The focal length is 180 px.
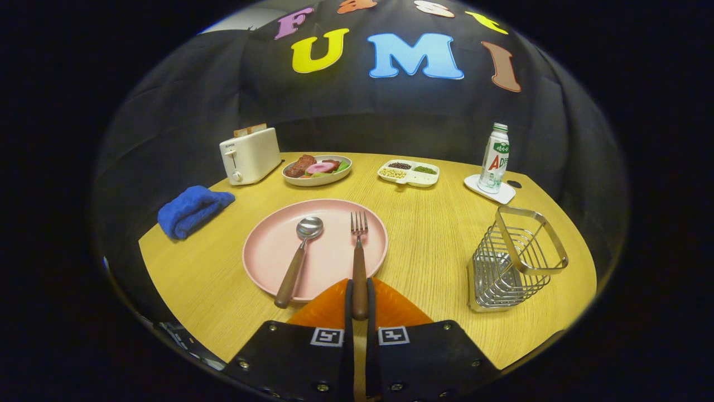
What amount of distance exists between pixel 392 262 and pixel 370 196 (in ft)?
0.708

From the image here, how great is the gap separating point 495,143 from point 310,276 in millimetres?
491

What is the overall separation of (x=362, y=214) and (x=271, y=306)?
22.1 cm

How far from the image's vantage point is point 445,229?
0.299 m

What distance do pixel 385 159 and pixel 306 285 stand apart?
0.587 m

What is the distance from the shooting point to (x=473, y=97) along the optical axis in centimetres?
46.1

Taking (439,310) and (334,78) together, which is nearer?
(439,310)

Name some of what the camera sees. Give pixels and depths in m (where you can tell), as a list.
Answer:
- pink plate (334, 263): 0.241 m
- fork (358, 263)
- wooden table (435, 234): 0.290 m
- white coaster (502, 195): 0.376 m

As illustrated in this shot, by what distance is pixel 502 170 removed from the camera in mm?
350

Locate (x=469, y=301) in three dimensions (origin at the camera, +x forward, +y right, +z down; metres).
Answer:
(0.158, 0.125, 0.123)

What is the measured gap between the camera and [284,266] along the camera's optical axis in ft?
0.758

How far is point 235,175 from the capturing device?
46.4 centimetres

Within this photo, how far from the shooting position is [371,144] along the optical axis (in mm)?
728

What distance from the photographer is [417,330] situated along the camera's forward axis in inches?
2.53

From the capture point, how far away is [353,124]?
0.691 metres

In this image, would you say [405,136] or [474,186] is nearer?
[474,186]

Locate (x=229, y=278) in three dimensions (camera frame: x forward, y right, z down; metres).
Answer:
(0.208, -0.205, 0.124)

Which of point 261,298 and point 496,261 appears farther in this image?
point 261,298
